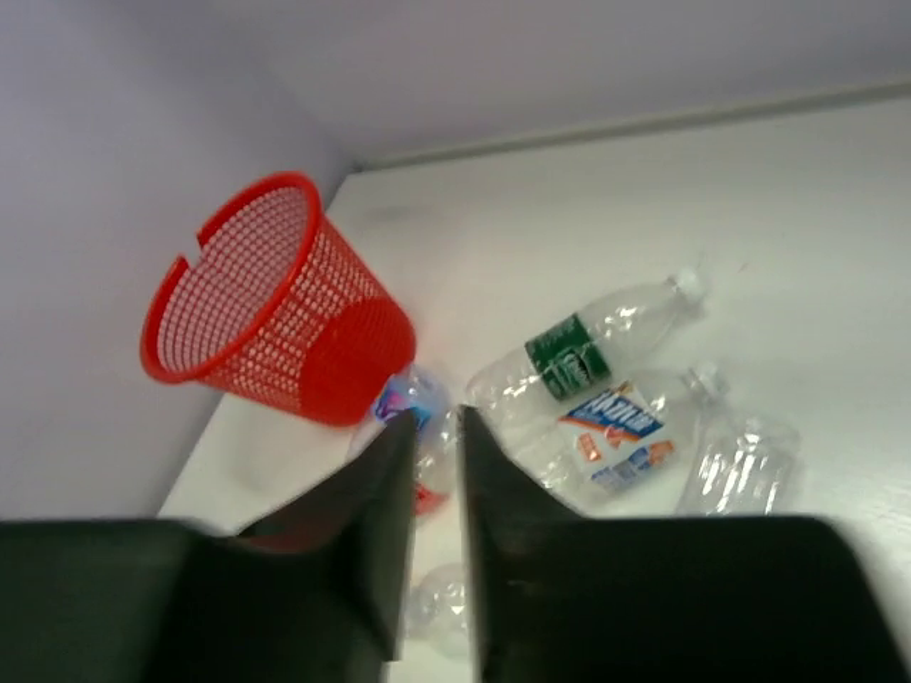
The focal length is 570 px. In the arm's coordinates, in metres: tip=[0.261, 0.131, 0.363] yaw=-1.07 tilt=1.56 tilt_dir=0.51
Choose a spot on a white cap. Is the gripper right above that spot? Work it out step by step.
White cap: pixel (691, 285)
Where the gripper would land: (720, 644)
Offset right in the picture ≈ 0.060 m, ignoring height (the point only appears left of the landing spot because of the viewpoint)
Offset up in the picture ≈ 0.260 m
Picture right, in the arm's axes = (cos(yaw), sin(yaw)) = (cos(-1.07), sin(-1.07)) = (0.480, -0.877)
Picture up, in the arm's axes = (-sin(yaw), cos(yaw)) = (0.877, 0.480)
Move = offset right × picture right + offset up × picture up = 0.060 × (0.480, -0.877) + 0.260 × (0.877, 0.480) = (0.257, 0.072) m
Target = tip + move = (0.261, 0.131) + (0.257, 0.072) = (0.518, 0.203) m
Distance to move = √(0.257² + 0.072²) = 0.267 m
Lined up (within 0.02 m)? 0.267 ≥ 0.02, so no
